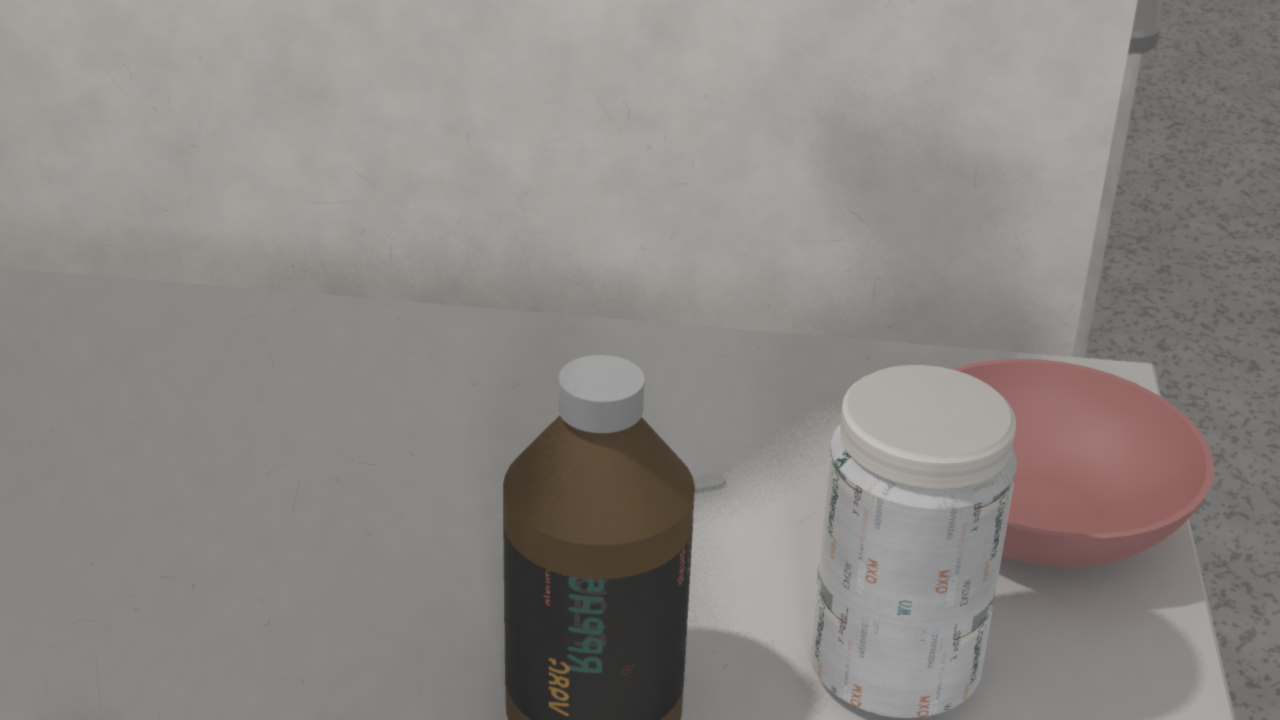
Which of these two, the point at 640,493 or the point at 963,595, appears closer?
the point at 640,493

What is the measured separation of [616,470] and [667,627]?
2.77 inches

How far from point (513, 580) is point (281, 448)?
233 millimetres

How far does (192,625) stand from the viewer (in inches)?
29.98

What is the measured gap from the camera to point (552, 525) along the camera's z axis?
647 mm

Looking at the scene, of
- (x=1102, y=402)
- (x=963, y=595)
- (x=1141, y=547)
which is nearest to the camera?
(x=963, y=595)

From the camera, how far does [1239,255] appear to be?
2596mm

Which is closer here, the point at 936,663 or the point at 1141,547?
the point at 936,663

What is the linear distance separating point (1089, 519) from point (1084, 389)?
0.069 meters

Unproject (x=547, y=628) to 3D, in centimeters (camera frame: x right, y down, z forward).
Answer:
(-3.3, 9.7, 66.9)

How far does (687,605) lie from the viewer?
0.693 m

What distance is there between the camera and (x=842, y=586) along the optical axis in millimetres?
703

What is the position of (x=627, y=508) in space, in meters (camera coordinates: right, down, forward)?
(-0.004, 0.052, 0.646)

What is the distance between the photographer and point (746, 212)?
1265mm

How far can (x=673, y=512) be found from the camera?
65.5 centimetres

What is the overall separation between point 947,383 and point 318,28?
0.663 metres

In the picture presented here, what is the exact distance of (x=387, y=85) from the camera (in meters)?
1.244

